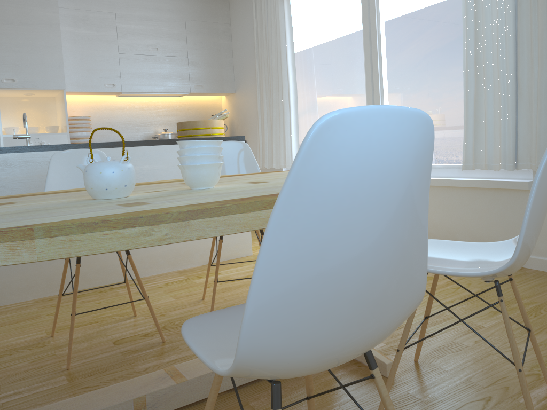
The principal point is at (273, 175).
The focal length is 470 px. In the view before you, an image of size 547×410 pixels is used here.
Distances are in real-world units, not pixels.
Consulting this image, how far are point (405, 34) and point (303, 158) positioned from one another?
3.37 meters

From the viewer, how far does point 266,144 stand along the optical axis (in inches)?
204

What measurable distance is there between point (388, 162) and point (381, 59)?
11.1 feet

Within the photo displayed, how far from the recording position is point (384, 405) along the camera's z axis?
945 mm

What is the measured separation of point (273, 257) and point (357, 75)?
3.71m

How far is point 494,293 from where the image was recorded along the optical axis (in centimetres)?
250

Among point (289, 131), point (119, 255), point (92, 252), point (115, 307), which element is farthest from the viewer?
point (289, 131)

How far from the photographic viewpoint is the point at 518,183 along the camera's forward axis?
2.89 metres

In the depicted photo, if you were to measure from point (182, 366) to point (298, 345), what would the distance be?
3.48 ft

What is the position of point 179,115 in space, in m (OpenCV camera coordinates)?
(-1.18, -0.75, 5.93)

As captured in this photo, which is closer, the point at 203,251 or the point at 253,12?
the point at 203,251

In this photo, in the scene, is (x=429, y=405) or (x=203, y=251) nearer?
(x=429, y=405)

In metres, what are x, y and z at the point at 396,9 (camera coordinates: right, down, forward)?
(0.98, -1.32, 3.75)

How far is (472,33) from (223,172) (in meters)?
1.84

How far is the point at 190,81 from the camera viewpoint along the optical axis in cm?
559

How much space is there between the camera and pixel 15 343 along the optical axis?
223cm

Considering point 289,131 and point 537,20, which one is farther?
point 289,131

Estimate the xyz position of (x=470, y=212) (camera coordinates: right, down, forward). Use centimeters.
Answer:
(135, 25, 324)

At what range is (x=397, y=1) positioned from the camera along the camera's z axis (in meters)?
3.74

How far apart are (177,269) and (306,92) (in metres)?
2.32

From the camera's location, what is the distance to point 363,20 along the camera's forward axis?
4022mm

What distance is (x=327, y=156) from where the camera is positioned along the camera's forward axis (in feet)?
2.22

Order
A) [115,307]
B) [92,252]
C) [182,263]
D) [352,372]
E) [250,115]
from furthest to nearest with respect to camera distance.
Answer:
[250,115] → [182,263] → [115,307] → [352,372] → [92,252]
